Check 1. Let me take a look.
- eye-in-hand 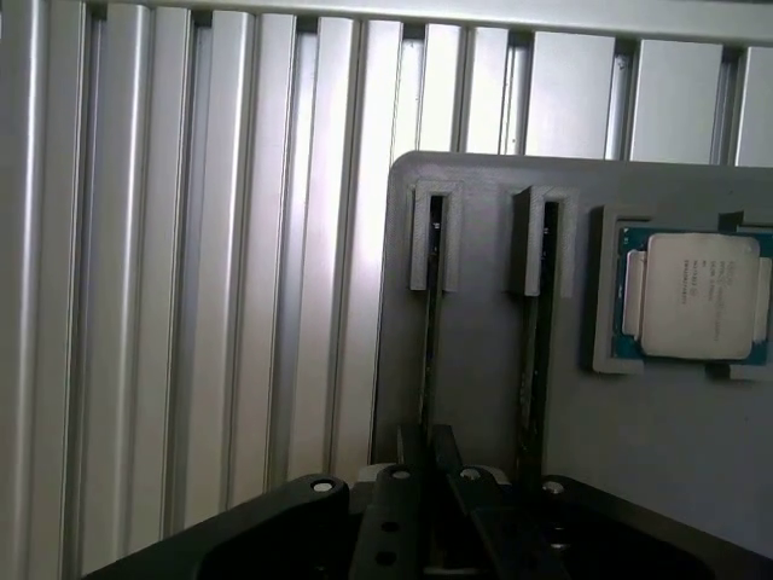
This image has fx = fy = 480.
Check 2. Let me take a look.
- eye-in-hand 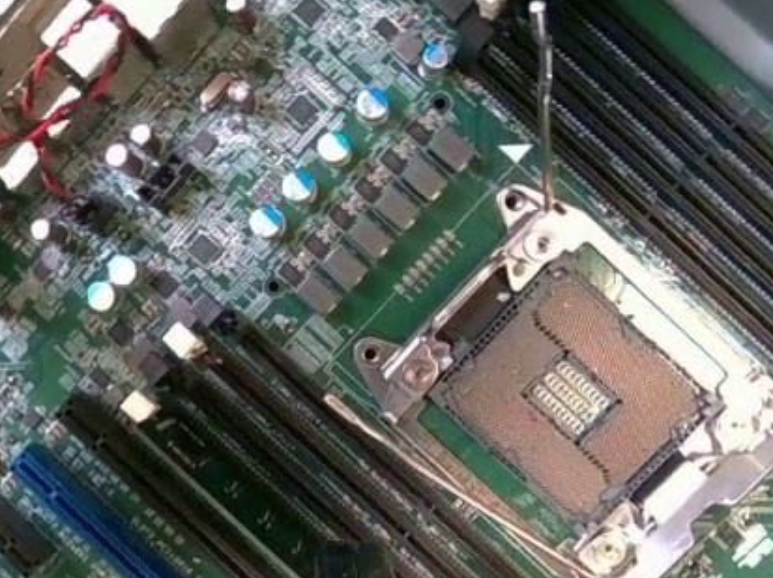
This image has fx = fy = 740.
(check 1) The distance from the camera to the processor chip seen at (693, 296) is 16 cm.
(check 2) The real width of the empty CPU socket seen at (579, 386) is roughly 6 cm.
